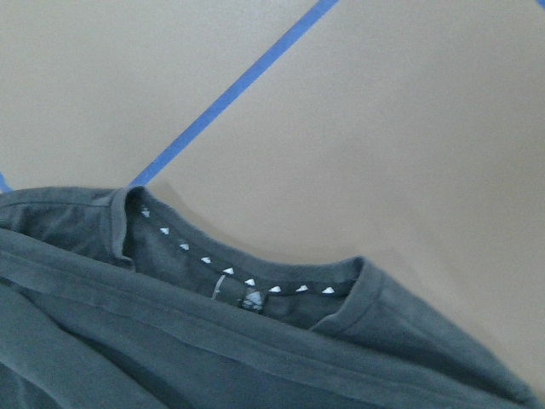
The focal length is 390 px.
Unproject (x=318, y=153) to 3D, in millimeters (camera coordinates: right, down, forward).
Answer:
(32, -36, 283)

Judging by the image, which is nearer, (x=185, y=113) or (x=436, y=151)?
(x=436, y=151)

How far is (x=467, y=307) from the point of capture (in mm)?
262

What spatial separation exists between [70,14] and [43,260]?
20.3cm

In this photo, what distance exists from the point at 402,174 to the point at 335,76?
84 millimetres

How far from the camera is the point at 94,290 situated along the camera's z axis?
282 mm

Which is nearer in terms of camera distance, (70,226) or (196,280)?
(196,280)

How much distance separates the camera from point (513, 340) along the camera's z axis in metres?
0.256

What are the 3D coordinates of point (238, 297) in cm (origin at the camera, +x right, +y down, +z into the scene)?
(-2.5, 6.8, 28.2)

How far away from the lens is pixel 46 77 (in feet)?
1.088

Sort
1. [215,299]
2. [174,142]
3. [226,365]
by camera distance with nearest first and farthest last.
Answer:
[226,365], [215,299], [174,142]

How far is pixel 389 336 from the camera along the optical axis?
0.825 ft

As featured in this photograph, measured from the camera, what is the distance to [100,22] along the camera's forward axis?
321 mm

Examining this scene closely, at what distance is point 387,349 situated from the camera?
252 mm

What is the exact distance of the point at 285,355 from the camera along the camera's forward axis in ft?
0.836

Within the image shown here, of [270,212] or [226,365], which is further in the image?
[270,212]

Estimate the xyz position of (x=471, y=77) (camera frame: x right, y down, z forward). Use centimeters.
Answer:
(13.1, -8.3, 26.0)

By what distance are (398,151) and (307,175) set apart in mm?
64

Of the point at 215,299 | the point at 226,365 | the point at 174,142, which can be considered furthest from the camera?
the point at 174,142

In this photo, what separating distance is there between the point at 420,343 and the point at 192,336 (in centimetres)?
14.9

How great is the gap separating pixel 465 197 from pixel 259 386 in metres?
0.184

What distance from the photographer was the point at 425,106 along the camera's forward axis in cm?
26.7

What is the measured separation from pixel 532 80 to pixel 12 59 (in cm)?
40.5
